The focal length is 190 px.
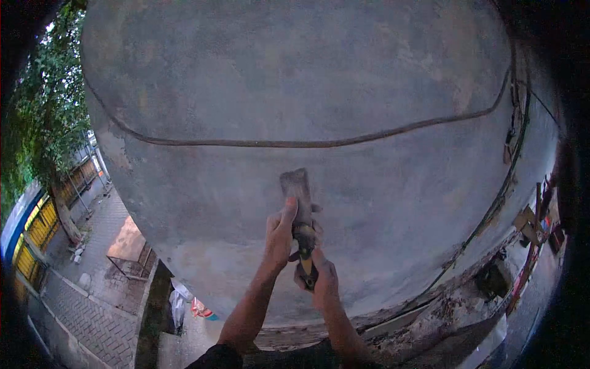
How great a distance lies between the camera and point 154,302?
168.7cm

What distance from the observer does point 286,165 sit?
301 millimetres

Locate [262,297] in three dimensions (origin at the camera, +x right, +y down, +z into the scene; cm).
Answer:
(-3.8, 19.3, 28.6)

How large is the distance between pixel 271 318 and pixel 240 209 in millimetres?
872

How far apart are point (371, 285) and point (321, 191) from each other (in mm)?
618

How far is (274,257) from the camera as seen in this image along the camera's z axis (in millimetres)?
279

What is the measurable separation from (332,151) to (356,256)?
0.342 meters

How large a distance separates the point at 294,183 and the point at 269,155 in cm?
5.8

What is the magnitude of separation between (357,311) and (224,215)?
104.2 cm

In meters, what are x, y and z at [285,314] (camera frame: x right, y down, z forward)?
(0.007, 0.689, 0.844)

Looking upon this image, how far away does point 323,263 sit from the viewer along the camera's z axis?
0.861ft

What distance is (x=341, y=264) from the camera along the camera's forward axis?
1.600 feet

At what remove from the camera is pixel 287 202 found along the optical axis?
0.296 metres

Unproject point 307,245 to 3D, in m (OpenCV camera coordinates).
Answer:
(0.035, 0.091, 0.278)

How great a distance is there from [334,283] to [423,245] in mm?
509

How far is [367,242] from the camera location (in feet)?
1.483

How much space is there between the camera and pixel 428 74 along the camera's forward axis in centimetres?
21.0

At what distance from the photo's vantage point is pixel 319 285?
26.4 cm
